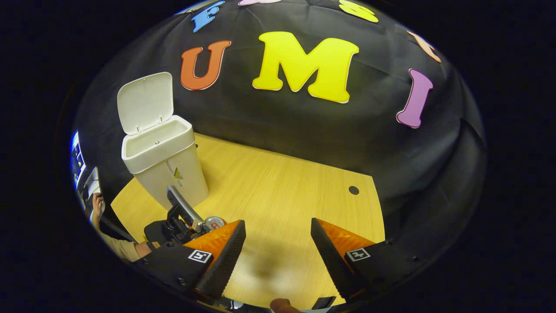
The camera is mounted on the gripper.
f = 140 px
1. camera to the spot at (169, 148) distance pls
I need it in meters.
Close to 0.243 meters.
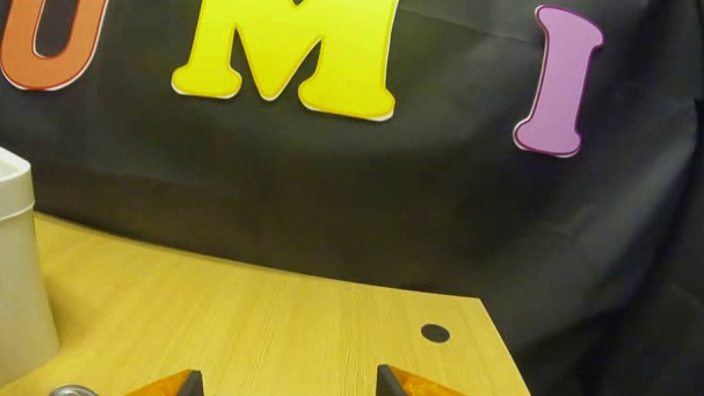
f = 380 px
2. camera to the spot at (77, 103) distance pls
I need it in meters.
Close to 0.549 meters.
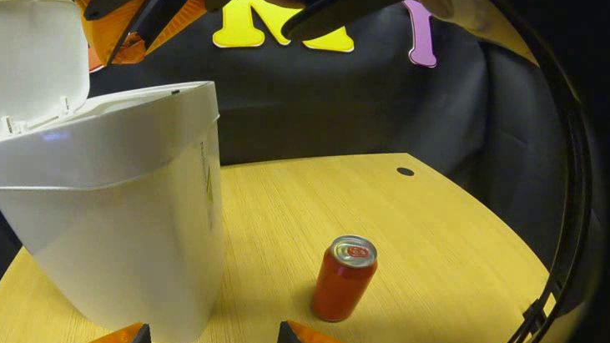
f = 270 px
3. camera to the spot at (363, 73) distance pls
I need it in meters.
Close to 0.647 meters.
